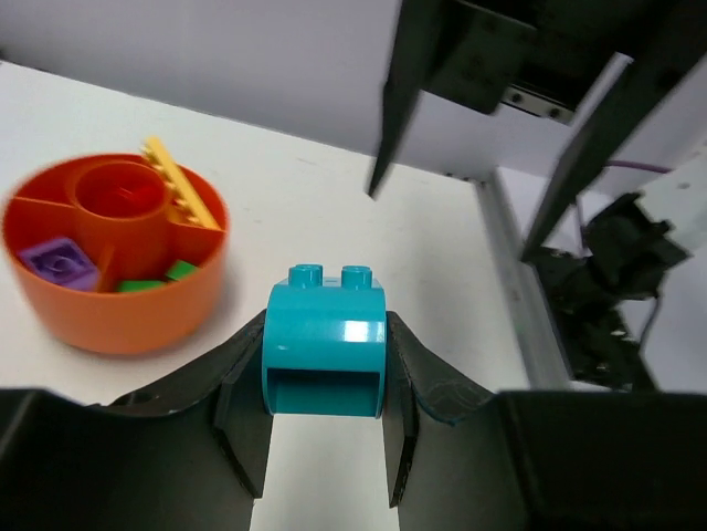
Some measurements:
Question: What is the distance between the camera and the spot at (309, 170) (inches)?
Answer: approx. 22.7 inches

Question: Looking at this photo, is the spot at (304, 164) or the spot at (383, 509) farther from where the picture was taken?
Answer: the spot at (304, 164)

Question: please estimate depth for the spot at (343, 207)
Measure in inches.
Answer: approx. 21.4 inches

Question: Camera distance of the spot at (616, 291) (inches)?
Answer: approx. 17.8 inches

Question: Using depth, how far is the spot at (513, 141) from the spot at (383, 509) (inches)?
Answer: approx. 22.6 inches

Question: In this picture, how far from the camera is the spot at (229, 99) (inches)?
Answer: approx. 25.0 inches

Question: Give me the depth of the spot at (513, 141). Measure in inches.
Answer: approx. 26.8 inches

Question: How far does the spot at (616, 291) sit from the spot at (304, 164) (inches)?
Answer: approx. 15.7 inches

